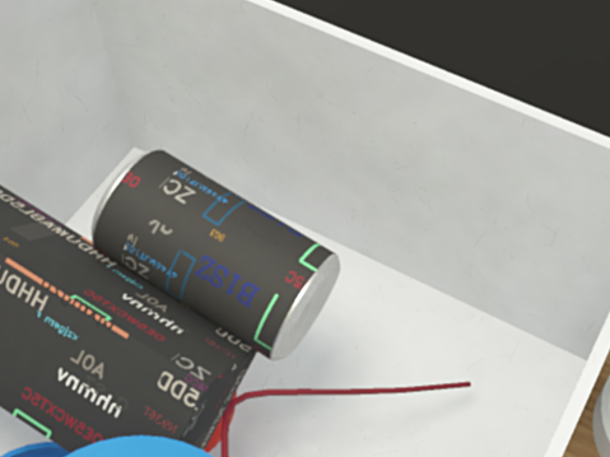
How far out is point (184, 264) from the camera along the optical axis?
19.54 inches

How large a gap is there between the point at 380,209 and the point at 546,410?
0.579ft

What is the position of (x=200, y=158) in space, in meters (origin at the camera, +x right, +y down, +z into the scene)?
(-0.079, -0.053, 0.734)

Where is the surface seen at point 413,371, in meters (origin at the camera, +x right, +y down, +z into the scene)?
(0.075, 0.098, 0.660)

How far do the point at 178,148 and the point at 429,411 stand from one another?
0.275m

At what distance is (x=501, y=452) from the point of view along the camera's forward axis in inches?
24.60

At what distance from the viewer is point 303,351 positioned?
0.672 metres

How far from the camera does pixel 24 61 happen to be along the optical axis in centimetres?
61.7

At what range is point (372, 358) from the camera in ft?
2.187

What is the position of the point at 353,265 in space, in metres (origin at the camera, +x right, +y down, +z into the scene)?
(0.036, 0.027, 0.709)

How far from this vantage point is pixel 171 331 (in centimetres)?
49.3

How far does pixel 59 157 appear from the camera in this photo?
0.695 meters

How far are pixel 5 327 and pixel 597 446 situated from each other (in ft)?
1.233

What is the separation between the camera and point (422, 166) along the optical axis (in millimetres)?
589

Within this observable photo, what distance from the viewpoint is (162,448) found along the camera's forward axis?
0.450m
